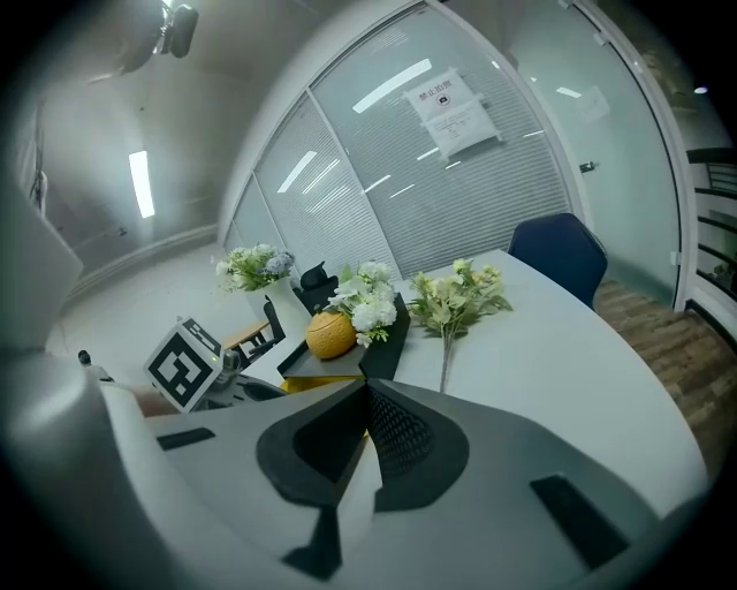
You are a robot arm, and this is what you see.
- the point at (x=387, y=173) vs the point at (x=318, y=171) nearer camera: The point at (x=387, y=173).
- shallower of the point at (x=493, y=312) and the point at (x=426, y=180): The point at (x=493, y=312).
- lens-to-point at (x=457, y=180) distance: 76 cm.
